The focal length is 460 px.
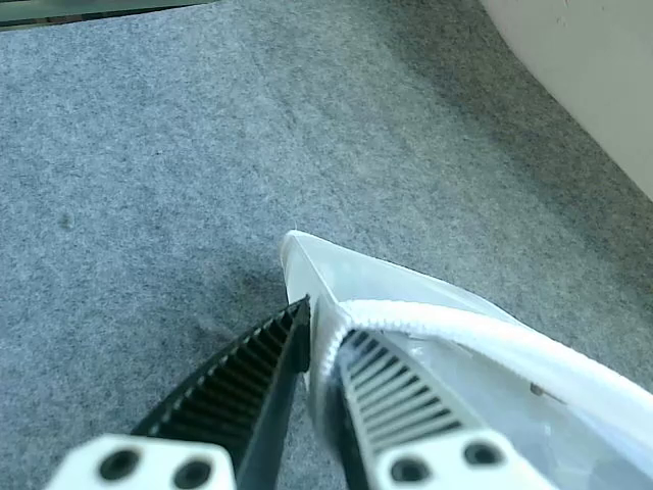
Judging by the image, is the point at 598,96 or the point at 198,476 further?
the point at 598,96

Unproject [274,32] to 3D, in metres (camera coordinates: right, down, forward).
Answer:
(-0.049, -0.200, 0.437)

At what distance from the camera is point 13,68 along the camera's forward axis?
0.346 meters

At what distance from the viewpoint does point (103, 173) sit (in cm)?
32.1

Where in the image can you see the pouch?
(408, 296)

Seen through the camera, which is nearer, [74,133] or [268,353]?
[268,353]

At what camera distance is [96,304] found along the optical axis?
27.6cm

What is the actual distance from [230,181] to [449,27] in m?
0.328

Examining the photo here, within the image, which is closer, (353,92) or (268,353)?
(268,353)

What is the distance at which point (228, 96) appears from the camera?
38.3 cm

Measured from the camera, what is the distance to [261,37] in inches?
16.89

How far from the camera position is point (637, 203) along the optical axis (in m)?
0.440

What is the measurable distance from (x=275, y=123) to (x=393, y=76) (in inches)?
5.49

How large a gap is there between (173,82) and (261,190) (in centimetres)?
12.3

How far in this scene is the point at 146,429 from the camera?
0.082 metres

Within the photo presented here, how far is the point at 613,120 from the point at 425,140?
200 mm

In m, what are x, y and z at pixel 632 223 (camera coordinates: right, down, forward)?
(0.281, -0.020, 0.425)

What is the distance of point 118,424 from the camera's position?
24.8 centimetres
